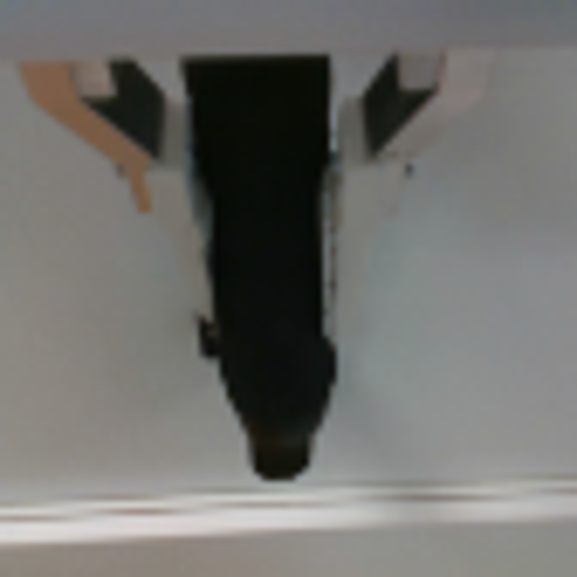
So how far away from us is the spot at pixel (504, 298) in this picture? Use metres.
The camera is 0.388 metres from the spot at pixel (504, 298).

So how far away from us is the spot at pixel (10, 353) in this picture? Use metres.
The camera is 0.392 metres from the spot at pixel (10, 353).

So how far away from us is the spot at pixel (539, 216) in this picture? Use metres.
The camera is 0.358 metres from the spot at pixel (539, 216).

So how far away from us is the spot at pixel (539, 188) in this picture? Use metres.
The camera is 0.349 metres from the spot at pixel (539, 188).

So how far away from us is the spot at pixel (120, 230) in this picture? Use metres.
The camera is 0.351 metres from the spot at pixel (120, 230).

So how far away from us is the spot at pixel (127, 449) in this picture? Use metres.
The camera is 0.442 metres from the spot at pixel (127, 449).

